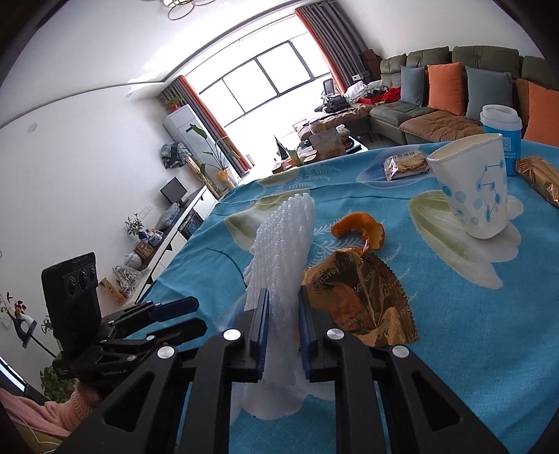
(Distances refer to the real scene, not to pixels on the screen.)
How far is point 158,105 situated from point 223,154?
167.4cm

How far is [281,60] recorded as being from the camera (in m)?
3.553

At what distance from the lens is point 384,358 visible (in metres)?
0.069

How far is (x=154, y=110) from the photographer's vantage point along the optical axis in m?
2.747

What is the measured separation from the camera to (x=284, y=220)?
135 millimetres

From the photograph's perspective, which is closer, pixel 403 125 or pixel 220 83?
pixel 403 125

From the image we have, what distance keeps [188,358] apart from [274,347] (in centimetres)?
5.1

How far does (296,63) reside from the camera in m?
3.586

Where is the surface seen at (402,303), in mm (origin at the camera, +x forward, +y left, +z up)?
(121, -80, -40)

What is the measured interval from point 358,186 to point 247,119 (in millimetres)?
5088

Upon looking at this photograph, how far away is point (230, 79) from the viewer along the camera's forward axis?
3804 mm

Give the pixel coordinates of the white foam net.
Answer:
(283, 244)

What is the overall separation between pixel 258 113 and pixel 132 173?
3.356 meters

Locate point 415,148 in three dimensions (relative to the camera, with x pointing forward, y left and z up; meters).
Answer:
(0.249, -0.198, 0.137)

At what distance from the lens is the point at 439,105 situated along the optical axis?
3.406ft

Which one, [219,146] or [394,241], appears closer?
[394,241]

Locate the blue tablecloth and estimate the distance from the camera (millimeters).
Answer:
[454, 331], 95 millimeters

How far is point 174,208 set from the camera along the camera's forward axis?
243.0cm

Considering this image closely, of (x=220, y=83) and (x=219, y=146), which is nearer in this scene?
(x=219, y=146)
